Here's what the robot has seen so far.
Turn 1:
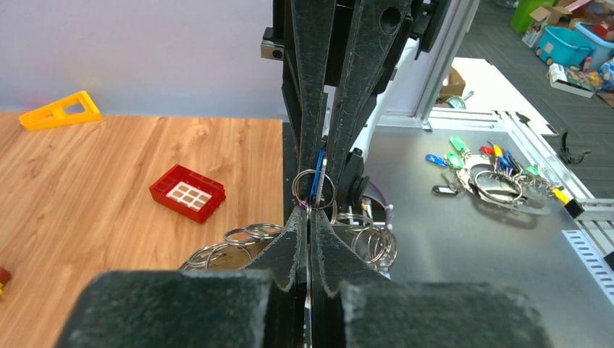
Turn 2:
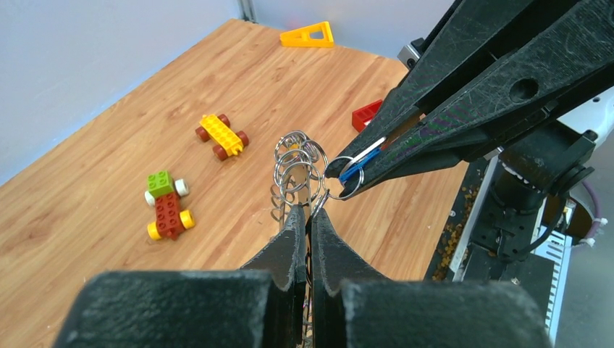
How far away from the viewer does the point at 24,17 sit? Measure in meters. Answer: 0.509 metres
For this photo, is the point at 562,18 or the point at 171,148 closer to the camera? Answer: the point at 562,18
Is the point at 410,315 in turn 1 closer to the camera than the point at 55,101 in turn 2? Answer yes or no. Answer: yes
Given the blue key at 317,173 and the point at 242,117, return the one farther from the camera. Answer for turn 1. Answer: the point at 242,117
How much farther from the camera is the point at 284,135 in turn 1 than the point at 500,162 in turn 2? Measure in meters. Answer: 0.171 metres
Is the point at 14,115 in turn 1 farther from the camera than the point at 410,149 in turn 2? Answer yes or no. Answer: yes
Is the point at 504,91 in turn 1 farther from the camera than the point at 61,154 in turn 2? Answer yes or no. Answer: yes
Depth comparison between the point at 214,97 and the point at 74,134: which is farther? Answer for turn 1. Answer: the point at 214,97
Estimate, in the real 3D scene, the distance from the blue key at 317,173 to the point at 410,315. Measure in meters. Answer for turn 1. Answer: 0.105 metres
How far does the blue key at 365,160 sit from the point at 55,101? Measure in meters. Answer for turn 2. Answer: 0.700 metres
